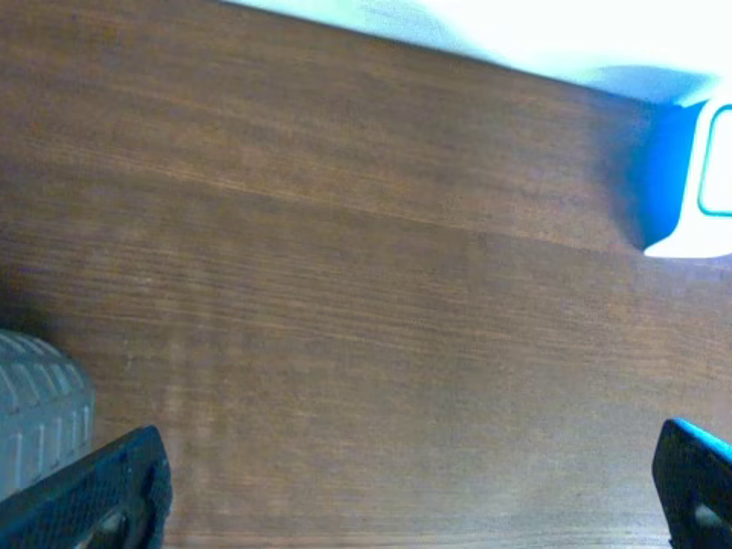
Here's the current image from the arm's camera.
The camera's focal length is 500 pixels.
How far off are the gripper fingertips from the grey ribbed bin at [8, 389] in millimeters? 237
